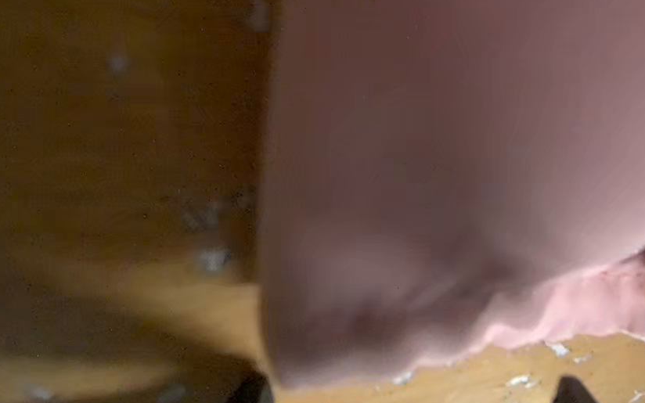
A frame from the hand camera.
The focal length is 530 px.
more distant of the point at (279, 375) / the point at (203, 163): point at (279, 375)
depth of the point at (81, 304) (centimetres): 8
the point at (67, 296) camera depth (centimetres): 7
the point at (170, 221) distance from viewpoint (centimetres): 7
